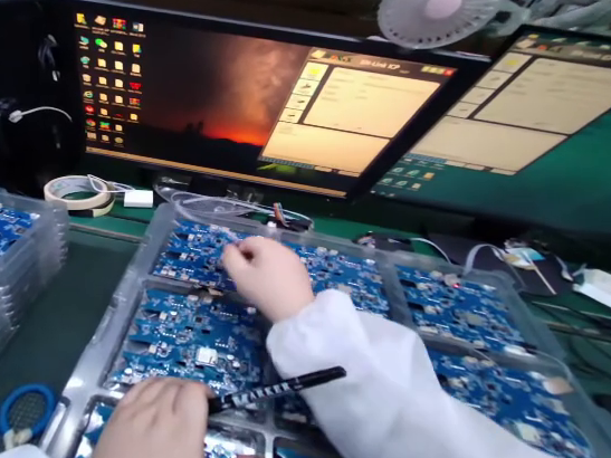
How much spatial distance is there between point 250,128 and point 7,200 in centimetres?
33.0

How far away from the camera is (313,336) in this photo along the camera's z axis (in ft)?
0.993

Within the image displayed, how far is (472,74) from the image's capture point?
421mm

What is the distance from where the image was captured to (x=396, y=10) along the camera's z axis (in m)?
0.338

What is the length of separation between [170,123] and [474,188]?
0.454 meters

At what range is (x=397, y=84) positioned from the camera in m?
0.423

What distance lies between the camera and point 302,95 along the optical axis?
41.9 centimetres

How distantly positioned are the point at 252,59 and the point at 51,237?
0.352m

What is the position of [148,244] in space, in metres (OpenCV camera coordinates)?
(-0.185, 0.030, 0.411)

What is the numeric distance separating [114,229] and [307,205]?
1.141 ft

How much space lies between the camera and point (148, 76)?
0.364 m

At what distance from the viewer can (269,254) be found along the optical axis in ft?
1.144

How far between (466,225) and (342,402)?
1.772ft

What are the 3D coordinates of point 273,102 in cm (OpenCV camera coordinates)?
(-3.2, -20.2, 42.2)

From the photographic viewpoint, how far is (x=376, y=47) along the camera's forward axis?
375mm

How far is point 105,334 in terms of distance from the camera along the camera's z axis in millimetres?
328

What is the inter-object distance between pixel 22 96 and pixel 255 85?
11.37 inches

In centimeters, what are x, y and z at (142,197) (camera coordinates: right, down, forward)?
(-25.6, -6.2, 53.2)
